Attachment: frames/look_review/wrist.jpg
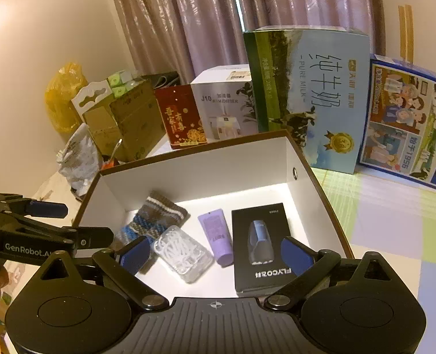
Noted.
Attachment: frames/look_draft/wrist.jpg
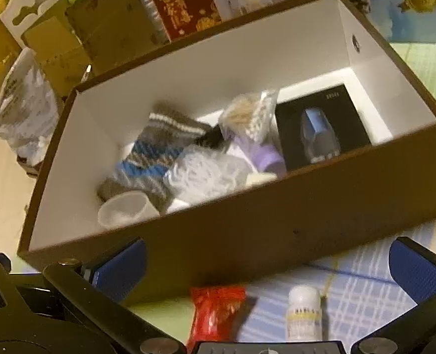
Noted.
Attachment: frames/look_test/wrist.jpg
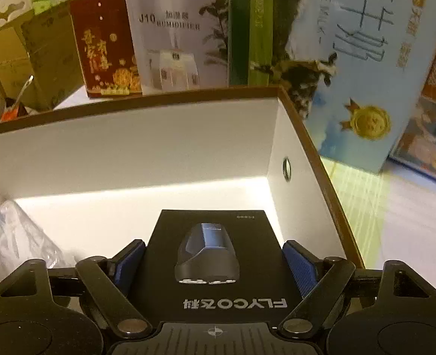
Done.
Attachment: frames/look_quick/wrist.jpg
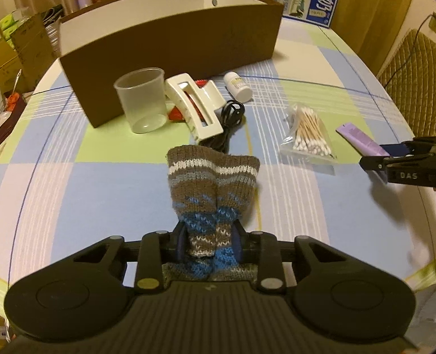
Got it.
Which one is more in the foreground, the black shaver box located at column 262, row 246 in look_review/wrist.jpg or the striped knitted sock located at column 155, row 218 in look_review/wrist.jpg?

the black shaver box

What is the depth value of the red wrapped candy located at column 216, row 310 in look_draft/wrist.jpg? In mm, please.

285 mm

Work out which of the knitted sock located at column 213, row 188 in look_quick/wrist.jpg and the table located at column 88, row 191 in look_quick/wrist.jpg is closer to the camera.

the knitted sock

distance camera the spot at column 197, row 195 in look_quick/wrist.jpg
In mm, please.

145 mm

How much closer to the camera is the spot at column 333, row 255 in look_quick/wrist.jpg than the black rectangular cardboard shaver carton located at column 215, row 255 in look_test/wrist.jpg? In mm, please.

43 mm

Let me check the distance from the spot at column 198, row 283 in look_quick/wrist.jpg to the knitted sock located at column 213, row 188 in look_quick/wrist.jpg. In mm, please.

93 mm

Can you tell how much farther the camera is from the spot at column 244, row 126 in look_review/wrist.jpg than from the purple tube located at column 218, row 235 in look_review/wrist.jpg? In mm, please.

115 mm

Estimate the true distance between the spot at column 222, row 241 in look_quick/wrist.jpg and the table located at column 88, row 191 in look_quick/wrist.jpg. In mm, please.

164 mm

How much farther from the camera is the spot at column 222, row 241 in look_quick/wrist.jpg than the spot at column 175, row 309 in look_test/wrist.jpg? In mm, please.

40 mm

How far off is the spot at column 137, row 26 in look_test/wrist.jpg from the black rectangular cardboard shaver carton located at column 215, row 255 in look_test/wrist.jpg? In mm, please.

298 mm

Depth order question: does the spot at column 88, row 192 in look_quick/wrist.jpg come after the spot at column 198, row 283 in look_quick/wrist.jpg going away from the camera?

yes

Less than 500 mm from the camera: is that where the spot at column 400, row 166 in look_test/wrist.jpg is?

yes

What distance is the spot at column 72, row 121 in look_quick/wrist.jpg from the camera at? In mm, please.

252 mm

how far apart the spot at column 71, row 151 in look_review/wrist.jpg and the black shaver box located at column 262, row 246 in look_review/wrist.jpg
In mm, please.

1078 mm

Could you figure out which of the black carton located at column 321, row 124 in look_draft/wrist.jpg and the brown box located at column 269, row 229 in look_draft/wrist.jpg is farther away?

the black carton

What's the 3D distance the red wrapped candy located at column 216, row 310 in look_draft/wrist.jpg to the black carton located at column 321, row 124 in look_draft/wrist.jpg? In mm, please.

192 mm

